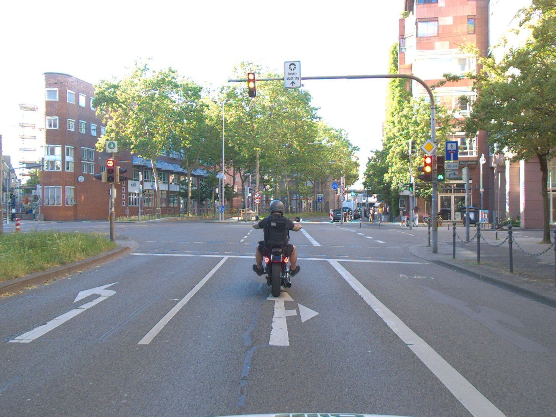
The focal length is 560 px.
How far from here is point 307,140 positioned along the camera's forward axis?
257 ft

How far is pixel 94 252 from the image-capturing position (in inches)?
592

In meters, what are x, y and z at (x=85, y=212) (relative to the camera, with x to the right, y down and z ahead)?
(-25.62, 0.51, 75.15)

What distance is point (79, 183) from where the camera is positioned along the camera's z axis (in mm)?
73846

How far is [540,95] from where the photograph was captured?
1397 centimetres

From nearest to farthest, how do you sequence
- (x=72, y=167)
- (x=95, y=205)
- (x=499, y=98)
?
(x=499, y=98) < (x=72, y=167) < (x=95, y=205)

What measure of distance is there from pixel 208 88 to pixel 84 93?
1718cm

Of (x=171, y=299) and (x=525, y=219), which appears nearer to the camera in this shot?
(x=171, y=299)

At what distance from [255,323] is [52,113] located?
7028 cm

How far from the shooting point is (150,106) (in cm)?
6009

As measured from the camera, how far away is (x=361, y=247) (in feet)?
65.6

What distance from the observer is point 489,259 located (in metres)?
14.7

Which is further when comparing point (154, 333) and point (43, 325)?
point (43, 325)

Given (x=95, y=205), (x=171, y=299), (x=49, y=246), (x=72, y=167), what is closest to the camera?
(x=171, y=299)

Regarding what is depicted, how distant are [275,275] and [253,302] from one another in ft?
1.82

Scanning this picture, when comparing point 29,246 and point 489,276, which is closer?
point 489,276

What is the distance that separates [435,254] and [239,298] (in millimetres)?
10111

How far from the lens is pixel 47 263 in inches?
479

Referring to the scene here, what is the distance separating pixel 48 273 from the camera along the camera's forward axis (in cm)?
1158

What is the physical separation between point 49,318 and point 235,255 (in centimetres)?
932

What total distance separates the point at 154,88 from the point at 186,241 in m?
40.3

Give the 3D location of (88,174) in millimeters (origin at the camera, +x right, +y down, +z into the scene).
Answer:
(-25501, -4370, 75926)

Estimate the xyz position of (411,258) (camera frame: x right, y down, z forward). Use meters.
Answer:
(3.96, 1.41, 16.56)
